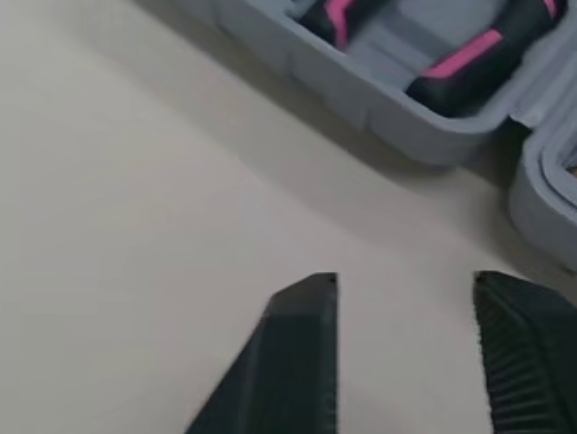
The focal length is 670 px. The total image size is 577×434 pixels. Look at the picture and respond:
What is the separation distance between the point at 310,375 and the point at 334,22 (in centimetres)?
12.2

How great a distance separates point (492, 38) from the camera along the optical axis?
0.561 ft

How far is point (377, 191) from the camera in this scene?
0.167 metres

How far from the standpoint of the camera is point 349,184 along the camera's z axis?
0.167 metres

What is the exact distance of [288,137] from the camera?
17.3 cm

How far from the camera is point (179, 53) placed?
0.184 meters

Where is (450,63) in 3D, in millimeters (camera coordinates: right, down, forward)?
(40, -37, 162)

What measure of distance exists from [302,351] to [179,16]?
0.141m

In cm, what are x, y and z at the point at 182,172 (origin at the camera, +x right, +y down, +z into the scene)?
(-2.5, -1.0, 16.4)

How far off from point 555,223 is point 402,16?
0.075 metres

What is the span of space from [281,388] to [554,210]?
0.329 ft

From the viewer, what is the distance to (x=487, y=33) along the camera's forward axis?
17.2 centimetres

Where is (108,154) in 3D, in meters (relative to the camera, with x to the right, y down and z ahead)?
(-0.042, -0.015, 0.165)

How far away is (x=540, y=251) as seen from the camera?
0.163 meters

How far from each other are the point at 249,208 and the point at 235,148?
0.058ft

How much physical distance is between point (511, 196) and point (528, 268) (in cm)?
1.8

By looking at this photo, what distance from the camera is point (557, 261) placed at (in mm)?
161

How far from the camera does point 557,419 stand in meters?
0.062
